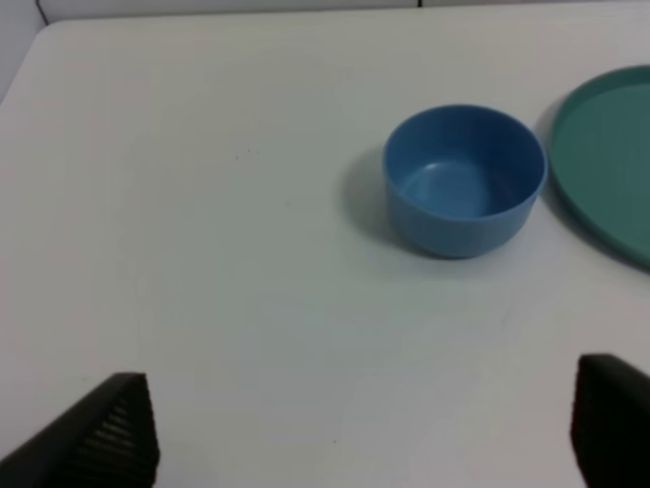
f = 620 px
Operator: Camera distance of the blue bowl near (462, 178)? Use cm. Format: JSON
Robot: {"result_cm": 47.9}
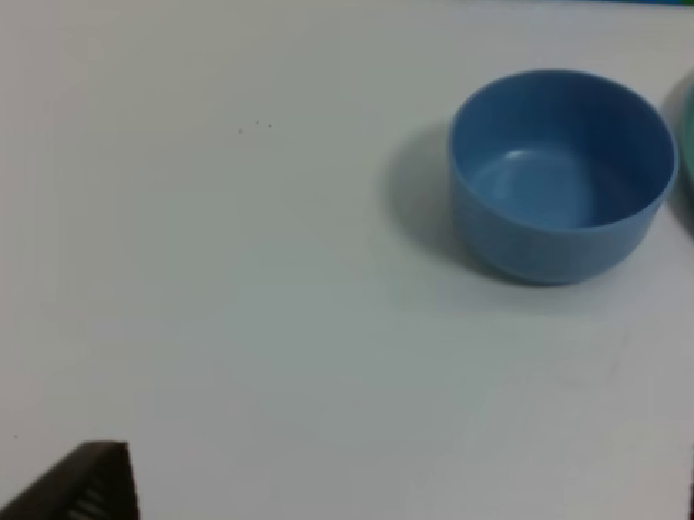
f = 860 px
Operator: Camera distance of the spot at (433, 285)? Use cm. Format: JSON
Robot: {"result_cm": 43.7}
